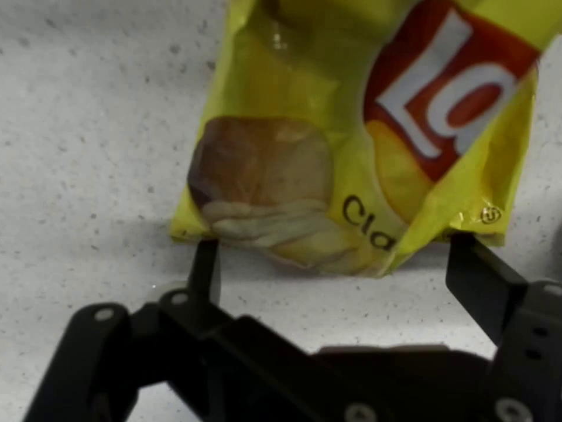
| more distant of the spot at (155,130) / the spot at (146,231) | The spot at (146,231) |
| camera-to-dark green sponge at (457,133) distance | No dark green sponge visible |
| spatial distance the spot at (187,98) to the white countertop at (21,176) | 6.8 cm |
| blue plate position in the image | No blue plate in view |
